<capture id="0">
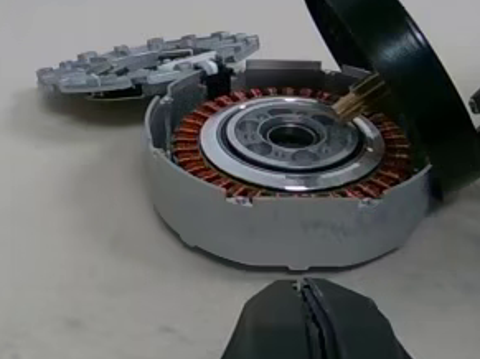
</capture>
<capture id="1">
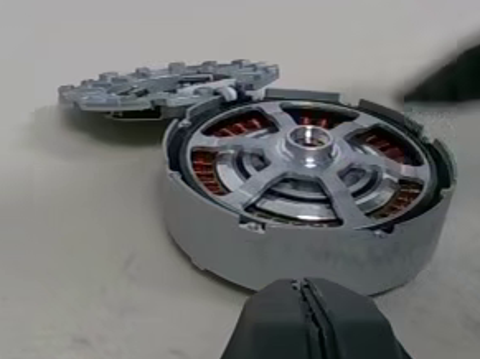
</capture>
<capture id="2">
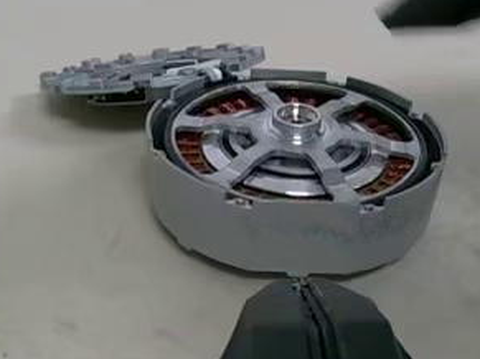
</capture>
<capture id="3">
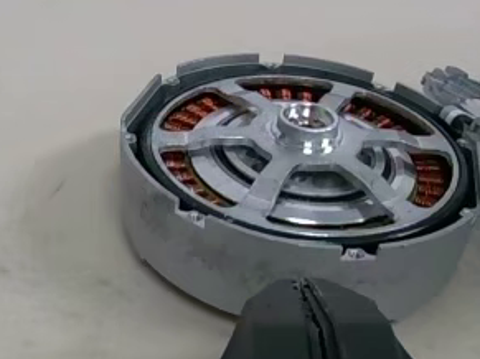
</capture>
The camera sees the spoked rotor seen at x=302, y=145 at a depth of 162 mm.
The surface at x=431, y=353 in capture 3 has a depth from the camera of 147 mm.
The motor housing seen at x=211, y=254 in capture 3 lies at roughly 139 mm from the camera.
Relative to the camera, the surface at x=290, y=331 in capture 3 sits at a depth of 74 mm.
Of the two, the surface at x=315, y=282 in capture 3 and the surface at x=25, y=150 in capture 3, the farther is the surface at x=25, y=150 in capture 3.
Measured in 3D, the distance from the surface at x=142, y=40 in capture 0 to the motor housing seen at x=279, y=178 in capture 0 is 150 mm.
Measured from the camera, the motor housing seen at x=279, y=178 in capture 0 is 190 mm away.
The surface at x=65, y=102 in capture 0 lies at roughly 264 mm from the camera.
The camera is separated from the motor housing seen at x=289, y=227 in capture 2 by 174 mm.
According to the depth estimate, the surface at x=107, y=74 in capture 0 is 248 mm from the camera.
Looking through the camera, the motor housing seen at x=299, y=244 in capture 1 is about 176 mm away.
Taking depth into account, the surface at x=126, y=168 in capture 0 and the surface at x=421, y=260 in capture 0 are 105 mm apart.
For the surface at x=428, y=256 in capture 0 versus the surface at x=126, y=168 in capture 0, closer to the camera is the surface at x=428, y=256 in capture 0.
